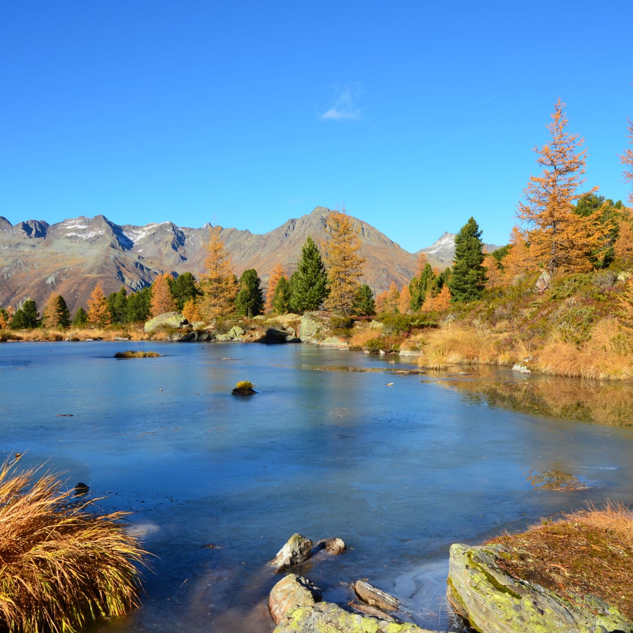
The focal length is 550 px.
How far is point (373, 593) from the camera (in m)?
4.574
